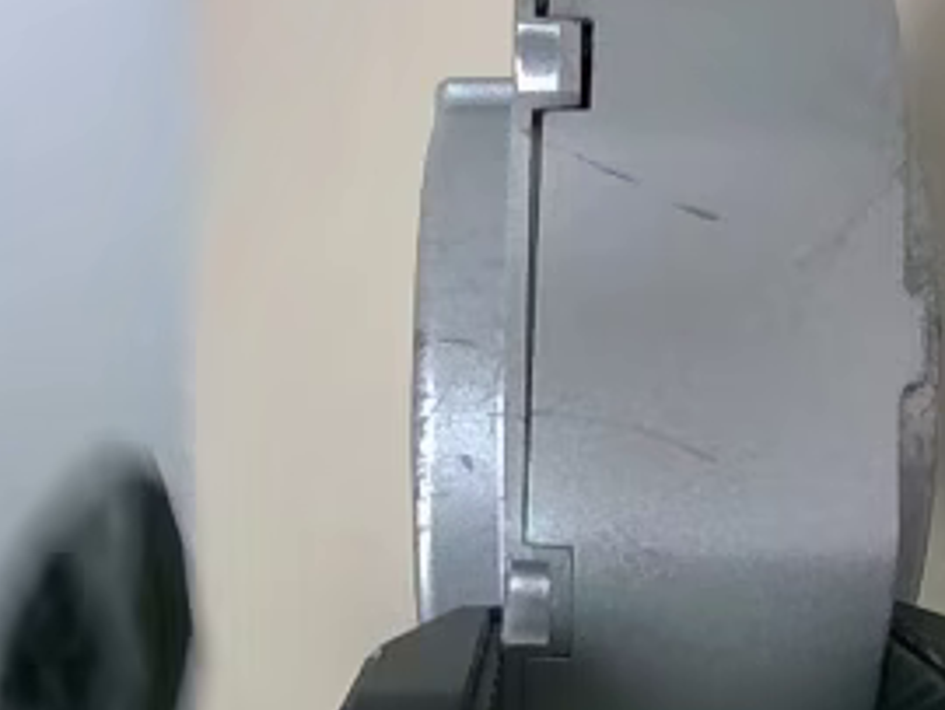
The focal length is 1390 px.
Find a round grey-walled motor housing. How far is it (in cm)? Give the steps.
Position in the image: (677, 271)
Edges: (413, 393), (931, 406)
Size in pixels = √((931 − 413)² + (406 − 393)²) = 518 px
True size ≈ 3.5 cm
Depth = focal length × true size ÷ size in pixels = 1390 × 3.5 ÷ 518 = 9.4 cm
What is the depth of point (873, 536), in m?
0.087
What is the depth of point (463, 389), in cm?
9.5
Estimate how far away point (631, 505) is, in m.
0.088
